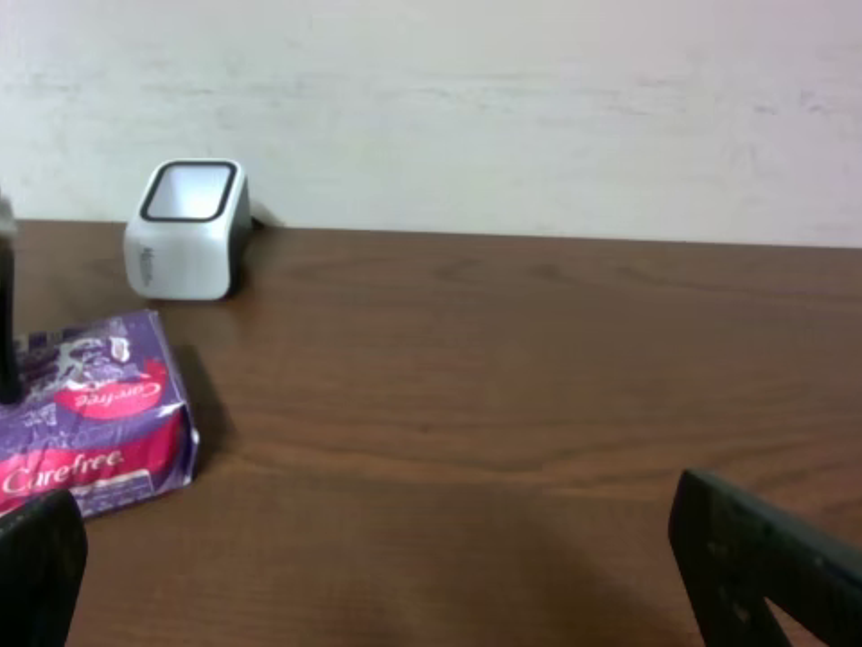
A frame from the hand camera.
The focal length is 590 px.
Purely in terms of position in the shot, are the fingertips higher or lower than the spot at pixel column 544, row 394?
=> lower
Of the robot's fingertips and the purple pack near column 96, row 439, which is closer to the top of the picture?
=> the purple pack near column 96, row 439
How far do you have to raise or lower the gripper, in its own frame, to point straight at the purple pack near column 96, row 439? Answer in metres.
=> 0.090 m down
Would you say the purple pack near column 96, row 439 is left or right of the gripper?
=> left
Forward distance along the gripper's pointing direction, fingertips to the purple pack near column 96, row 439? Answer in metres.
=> 0.149 m
